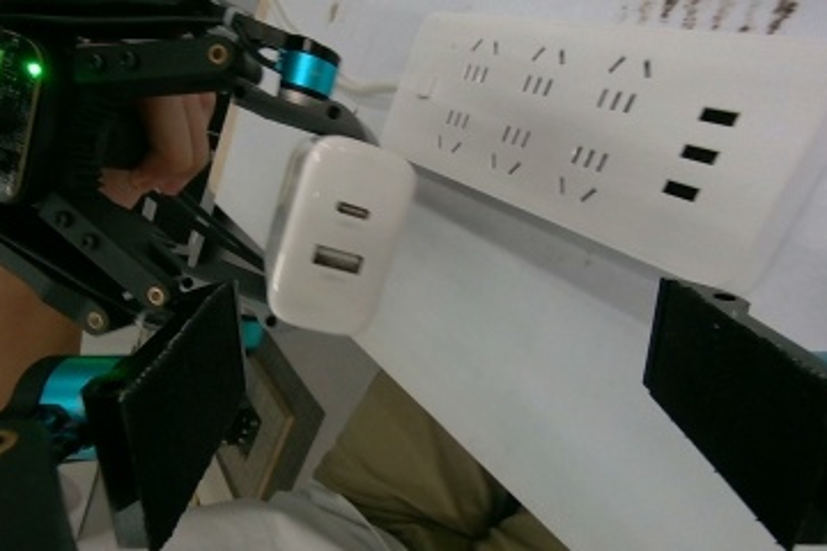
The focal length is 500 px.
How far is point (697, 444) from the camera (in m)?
0.089
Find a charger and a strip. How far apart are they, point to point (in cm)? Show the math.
Charger: pixel (336, 235), depth ≈ 11.9 cm
Strip: pixel (616, 138), depth ≈ 20.2 cm
Difference across the image ≈ 11.4 cm
Depth difference = 20.2 - 11.9 = 8.3 cm
Straight-line distance = sqrt(difference across the image^2 + depth difference^2) = sqrt(11.4^2 + 8.3^2) = 14.1 cm
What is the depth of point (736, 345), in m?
0.078
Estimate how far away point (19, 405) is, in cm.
7.0
